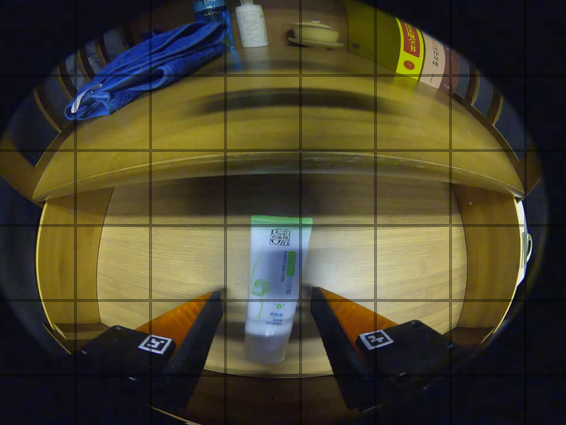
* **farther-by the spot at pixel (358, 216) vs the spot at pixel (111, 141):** 11.4 centimetres
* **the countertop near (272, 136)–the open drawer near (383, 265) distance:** 17.0 centimetres
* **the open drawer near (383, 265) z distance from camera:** 16.5 centimetres
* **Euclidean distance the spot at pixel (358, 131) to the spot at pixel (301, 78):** 6.3 centimetres
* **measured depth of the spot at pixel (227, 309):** 15.2 centimetres
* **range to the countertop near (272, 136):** 6.4 centimetres
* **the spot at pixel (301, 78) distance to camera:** 8.9 centimetres
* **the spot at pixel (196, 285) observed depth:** 16.1 centimetres
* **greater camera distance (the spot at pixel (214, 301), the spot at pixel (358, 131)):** the spot at pixel (214, 301)
